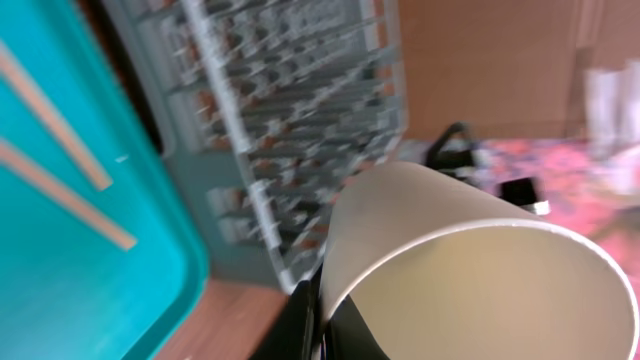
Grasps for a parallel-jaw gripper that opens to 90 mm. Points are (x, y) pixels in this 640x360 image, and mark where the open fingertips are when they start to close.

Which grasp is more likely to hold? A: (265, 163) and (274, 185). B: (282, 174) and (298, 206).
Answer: B

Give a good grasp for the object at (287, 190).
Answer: [[286, 180], [294, 200]]

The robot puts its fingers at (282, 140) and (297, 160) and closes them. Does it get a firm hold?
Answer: Yes

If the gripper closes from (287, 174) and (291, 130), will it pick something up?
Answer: Yes

